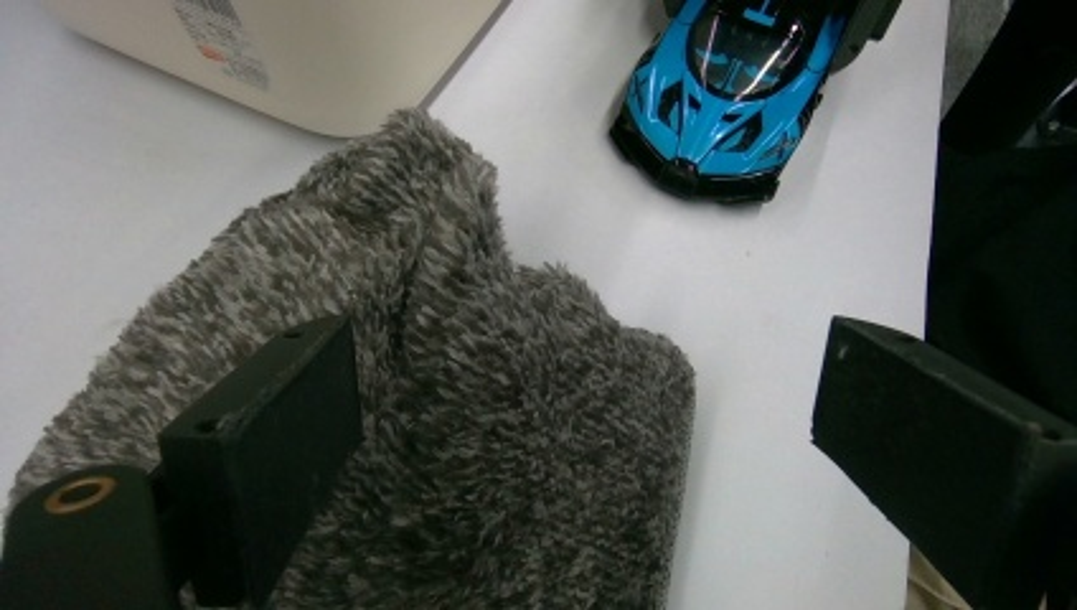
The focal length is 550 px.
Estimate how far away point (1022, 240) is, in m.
0.293
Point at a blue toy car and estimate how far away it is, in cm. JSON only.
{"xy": [730, 72], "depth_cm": 20.7}
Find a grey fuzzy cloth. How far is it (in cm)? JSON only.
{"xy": [506, 499], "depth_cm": 10.6}
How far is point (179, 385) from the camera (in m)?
0.120
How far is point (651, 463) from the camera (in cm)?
13.5
